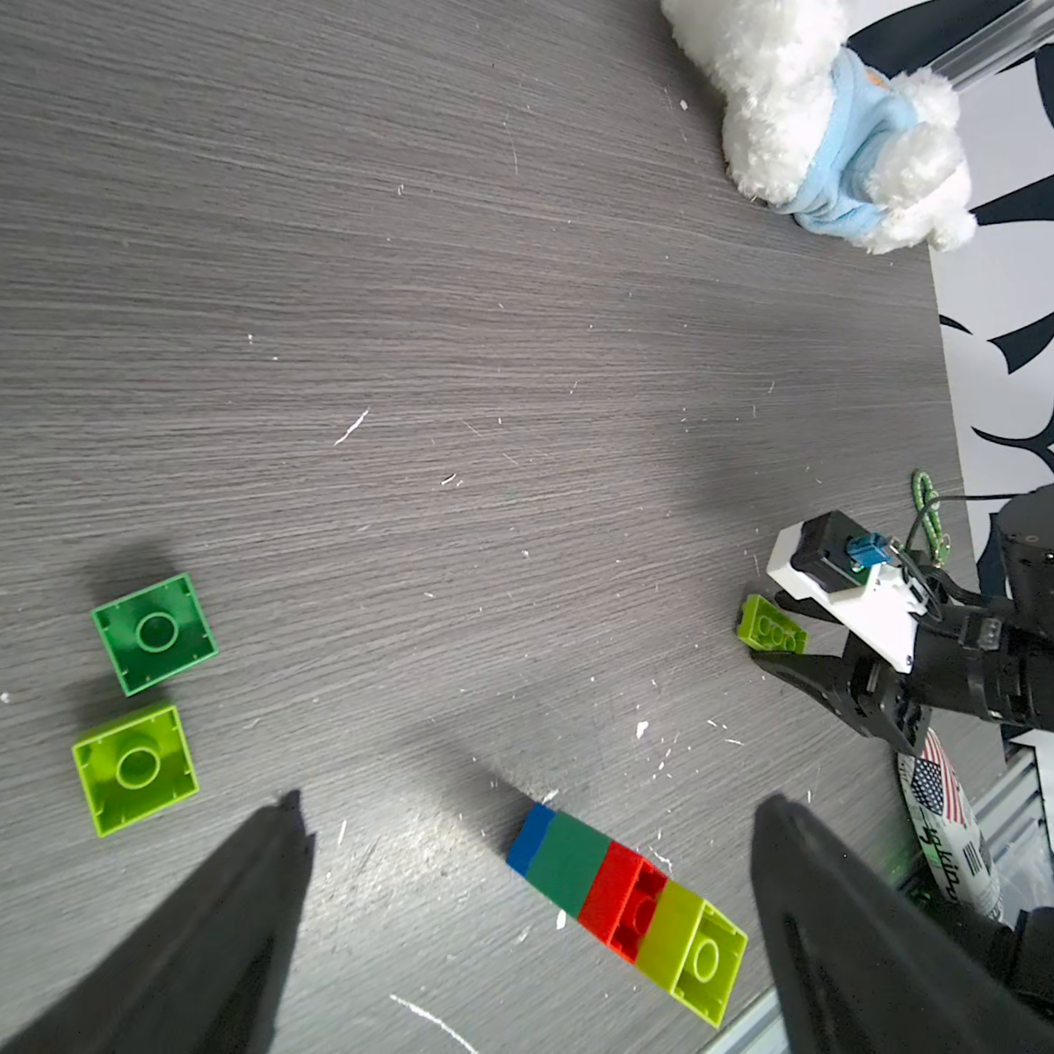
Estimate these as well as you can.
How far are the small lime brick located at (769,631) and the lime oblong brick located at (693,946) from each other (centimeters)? Just about 24.2 cm.
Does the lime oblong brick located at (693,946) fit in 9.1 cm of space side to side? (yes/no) Yes
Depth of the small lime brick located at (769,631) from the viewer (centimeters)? 42.2 cm or so.
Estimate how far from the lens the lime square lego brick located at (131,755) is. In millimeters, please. About 213 mm from the camera.
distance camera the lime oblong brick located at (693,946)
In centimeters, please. That's 22.1 cm.
